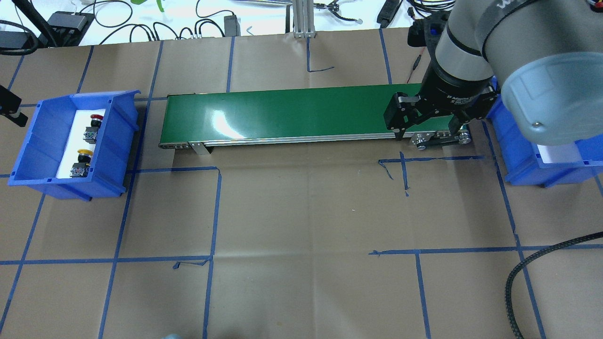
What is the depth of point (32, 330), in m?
0.748
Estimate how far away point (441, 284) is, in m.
0.743
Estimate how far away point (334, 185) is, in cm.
85.9
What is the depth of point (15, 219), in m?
0.868
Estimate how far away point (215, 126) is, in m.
0.868
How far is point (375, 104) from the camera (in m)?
0.872
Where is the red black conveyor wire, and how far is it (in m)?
(414, 66), 0.996 m
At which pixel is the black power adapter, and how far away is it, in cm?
(232, 27), 120.8 cm
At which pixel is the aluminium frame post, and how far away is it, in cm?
(303, 17), 99.5 cm
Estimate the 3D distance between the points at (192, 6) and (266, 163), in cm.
79.9
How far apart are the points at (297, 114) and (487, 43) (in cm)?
61.1
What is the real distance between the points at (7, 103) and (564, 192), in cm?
118.6
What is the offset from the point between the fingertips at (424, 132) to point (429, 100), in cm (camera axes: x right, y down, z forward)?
-3.6, -2.9, -11.4
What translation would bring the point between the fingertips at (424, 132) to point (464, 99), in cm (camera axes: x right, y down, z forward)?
-0.4, -2.4, -14.3
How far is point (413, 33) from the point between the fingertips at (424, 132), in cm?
17.0
